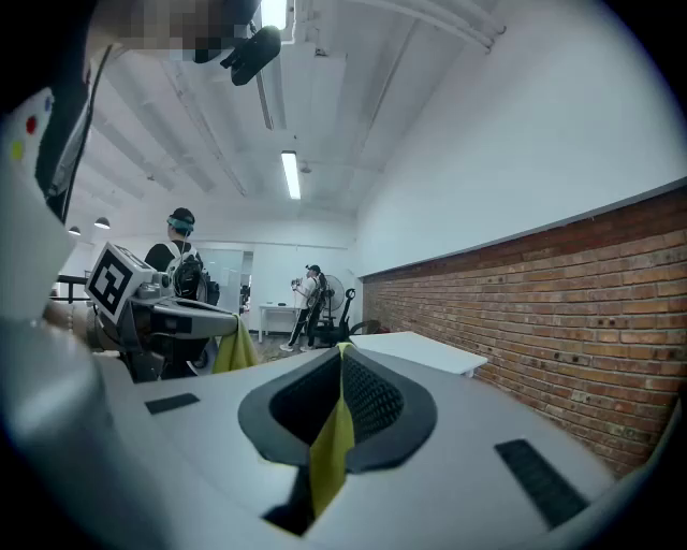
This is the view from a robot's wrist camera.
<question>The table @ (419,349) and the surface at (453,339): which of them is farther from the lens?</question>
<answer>The surface at (453,339)</answer>
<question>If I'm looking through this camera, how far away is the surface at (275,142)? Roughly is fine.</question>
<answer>2.2 metres</answer>
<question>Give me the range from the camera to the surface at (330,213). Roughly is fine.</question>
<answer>4.1 metres</answer>
